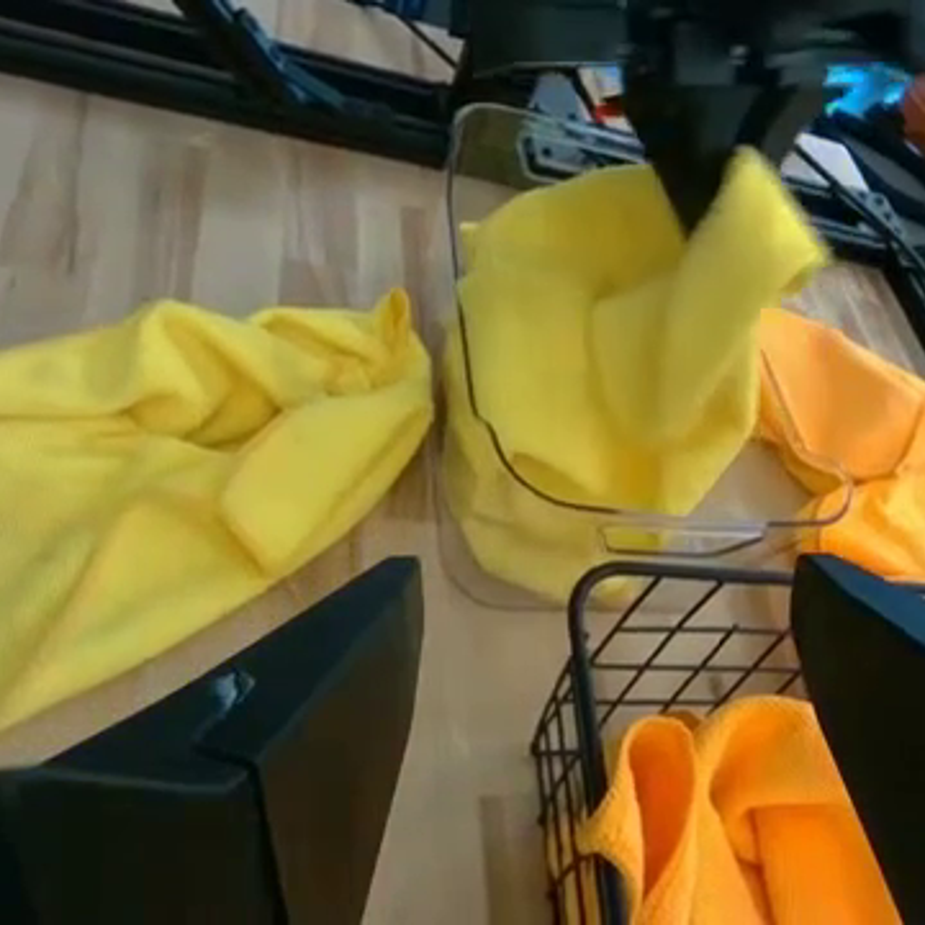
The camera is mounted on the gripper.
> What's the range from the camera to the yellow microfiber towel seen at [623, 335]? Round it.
0.33 metres
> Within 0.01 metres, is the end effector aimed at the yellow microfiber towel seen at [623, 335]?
no
